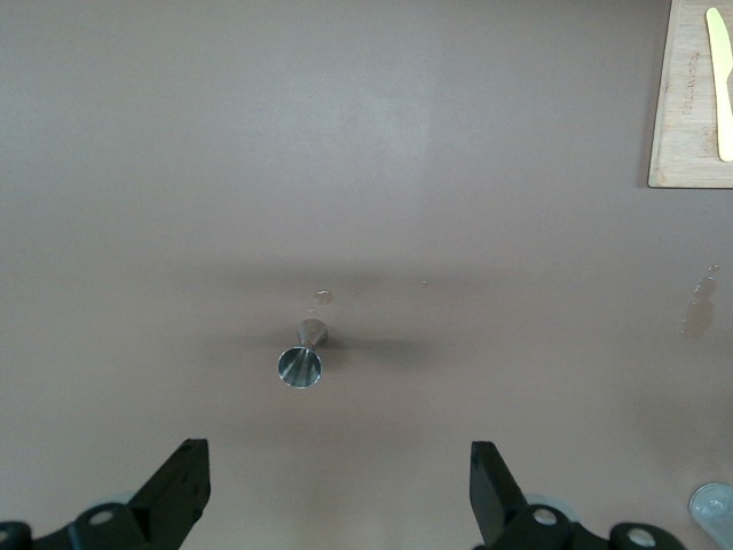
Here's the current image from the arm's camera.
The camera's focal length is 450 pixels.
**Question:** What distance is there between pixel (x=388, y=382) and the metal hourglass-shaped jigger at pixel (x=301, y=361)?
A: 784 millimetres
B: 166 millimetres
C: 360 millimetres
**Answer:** B

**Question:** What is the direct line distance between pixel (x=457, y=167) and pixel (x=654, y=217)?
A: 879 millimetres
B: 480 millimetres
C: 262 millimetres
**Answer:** C

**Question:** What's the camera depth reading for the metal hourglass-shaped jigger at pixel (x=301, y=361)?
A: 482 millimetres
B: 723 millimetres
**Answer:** A

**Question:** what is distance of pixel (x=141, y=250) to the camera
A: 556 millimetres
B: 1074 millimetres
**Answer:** A

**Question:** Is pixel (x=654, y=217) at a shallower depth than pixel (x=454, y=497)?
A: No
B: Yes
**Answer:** B

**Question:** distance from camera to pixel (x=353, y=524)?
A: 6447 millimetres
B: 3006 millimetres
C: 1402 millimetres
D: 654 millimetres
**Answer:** D

